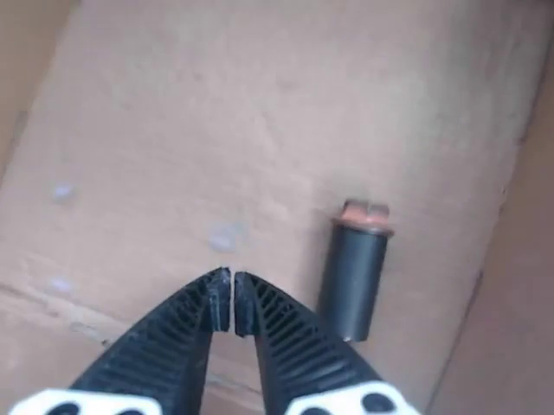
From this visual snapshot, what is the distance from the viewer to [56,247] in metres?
0.16

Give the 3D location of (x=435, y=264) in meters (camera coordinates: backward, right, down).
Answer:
(-0.145, 0.056, 0.021)

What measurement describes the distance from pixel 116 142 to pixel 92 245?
44mm

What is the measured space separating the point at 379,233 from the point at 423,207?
0.02 metres

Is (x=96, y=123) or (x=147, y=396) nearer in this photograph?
(x=147, y=396)

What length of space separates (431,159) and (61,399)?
13.3 cm

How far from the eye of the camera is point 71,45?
0.17 meters

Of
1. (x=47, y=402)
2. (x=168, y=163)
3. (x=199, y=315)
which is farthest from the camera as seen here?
(x=168, y=163)

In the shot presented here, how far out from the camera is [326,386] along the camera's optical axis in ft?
0.27

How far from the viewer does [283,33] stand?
0.509 ft

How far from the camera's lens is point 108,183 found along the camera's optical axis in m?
0.16

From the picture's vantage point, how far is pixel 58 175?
0.17 m

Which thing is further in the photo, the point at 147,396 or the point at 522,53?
the point at 522,53

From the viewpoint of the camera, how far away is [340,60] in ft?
0.50

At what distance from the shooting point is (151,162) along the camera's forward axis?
160 mm

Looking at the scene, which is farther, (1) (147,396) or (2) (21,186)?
(2) (21,186)

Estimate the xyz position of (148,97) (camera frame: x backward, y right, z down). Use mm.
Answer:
(-163, -56, -46)

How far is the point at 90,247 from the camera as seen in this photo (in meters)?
0.16

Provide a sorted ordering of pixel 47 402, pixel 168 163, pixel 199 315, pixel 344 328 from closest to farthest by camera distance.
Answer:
pixel 47 402, pixel 199 315, pixel 344 328, pixel 168 163

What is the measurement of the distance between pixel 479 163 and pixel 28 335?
19.0cm

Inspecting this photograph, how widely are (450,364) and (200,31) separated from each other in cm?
16.1

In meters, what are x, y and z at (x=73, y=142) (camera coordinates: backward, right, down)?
(-0.166, -0.089, -0.028)

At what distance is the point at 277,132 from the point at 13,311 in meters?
0.13
